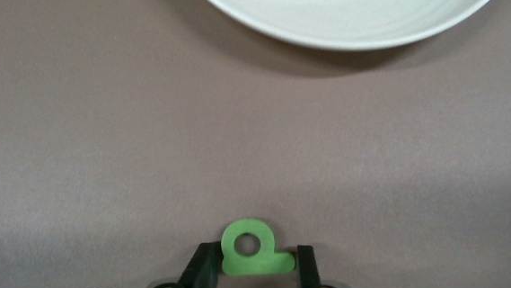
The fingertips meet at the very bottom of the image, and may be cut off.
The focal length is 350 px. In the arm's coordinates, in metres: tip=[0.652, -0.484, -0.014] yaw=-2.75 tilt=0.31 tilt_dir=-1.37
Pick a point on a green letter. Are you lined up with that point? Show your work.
Green letter: at (251, 251)
Going straight down, the gripper lands at: (254, 277)
Gap right in the image: about -0.001 m
Gap up in the image: about 0.012 m
Image right, in the arm's axes = (cos(yaw), sin(yaw)) = (cos(-2.75), sin(-2.75)) = (-0.924, -0.382)
Image up, in the arm's axes = (-sin(yaw), cos(yaw)) = (0.382, -0.924)
Move = gap right * image right + gap up * image up = -0.001 * (-0.924, -0.382) + 0.012 * (0.382, -0.924) = (0.006, -0.011) m
Target = tip + move = (0.652, -0.484) + (0.006, -0.011) = (0.658, -0.495) m
Length of the move = sqrt(0.006^2 + (-0.011)^2) = 0.013 m
Lined up (within 0.02 m)? 0.013 < 0.02, so yes
